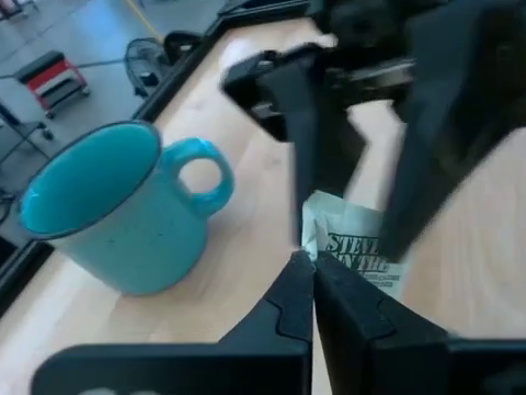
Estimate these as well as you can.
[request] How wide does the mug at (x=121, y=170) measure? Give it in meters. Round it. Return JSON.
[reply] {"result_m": 0.13}
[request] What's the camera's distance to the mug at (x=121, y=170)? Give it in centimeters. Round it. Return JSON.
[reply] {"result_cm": 29}
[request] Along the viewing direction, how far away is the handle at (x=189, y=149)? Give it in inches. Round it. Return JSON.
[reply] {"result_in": 10}
